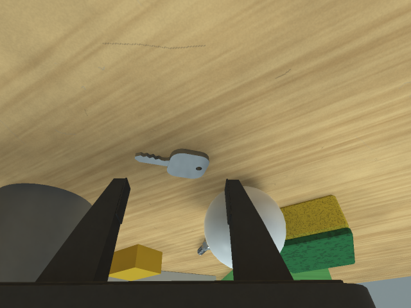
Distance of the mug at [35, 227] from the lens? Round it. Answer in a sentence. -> The mug at [35, 227] lies at roughly 14 centimeters from the camera.
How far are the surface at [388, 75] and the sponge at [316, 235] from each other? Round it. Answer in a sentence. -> The direct distance between the surface at [388, 75] and the sponge at [316, 235] works out to 12 centimeters.
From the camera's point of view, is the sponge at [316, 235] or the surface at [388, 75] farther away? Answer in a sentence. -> Seen from the camera, of the surface at [388, 75] and the sponge at [316, 235] the further one is the sponge at [316, 235].
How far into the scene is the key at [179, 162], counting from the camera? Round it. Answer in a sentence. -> The range from the camera to the key at [179, 162] is 14 centimeters.
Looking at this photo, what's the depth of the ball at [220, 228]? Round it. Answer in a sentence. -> The ball at [220, 228] has a depth from the camera of 14 centimeters.
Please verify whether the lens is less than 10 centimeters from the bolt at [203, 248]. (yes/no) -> No.
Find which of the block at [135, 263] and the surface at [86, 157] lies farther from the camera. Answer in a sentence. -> Between the block at [135, 263] and the surface at [86, 157], the greater distance from the camera belongs to the block at [135, 263].
